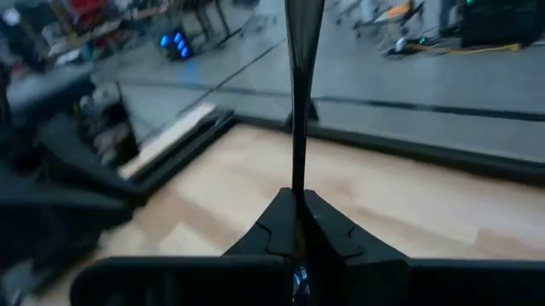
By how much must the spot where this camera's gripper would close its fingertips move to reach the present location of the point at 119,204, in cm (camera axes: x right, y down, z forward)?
(-8.7, 0.6, 2.9)

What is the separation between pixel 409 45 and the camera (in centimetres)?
264.3

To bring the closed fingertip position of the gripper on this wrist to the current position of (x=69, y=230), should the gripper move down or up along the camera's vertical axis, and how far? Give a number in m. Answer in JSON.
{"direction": "down", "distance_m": 0.021}

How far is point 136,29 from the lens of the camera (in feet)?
15.023

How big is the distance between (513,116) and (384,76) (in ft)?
3.386

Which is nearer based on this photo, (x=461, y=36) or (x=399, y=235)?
(x=399, y=235)

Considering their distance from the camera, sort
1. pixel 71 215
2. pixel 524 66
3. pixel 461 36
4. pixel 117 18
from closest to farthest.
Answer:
pixel 71 215
pixel 524 66
pixel 461 36
pixel 117 18

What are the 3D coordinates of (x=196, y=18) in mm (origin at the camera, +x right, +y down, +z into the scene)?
(-1254, -2234, 4517)

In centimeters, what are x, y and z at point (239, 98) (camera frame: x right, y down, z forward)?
(-34.4, -58.4, 287.4)

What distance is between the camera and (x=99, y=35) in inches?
173.30

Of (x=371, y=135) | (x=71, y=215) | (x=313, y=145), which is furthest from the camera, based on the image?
(x=313, y=145)

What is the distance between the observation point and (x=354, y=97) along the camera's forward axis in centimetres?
229.8

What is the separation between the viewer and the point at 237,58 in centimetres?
390.8

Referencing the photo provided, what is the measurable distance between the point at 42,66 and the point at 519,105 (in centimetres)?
247.1

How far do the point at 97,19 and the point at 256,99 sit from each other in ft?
11.206

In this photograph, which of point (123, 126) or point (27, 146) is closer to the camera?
point (27, 146)

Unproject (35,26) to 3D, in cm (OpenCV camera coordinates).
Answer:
(-339.3, -182.9, 393.5)

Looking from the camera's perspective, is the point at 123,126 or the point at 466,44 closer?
the point at 123,126

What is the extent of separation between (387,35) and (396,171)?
307.2 cm

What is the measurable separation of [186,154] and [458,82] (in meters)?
2.208

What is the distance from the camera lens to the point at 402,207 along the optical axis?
310 millimetres

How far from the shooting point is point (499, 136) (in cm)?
150.7

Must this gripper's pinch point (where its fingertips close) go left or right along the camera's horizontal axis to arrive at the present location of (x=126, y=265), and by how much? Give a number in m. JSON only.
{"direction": "left", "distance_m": 0.029}

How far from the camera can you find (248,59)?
372.4 cm

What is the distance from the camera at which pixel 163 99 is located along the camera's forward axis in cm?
352.6

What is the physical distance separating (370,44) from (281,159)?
10.044 ft

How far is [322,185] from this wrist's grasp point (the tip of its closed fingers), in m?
0.271
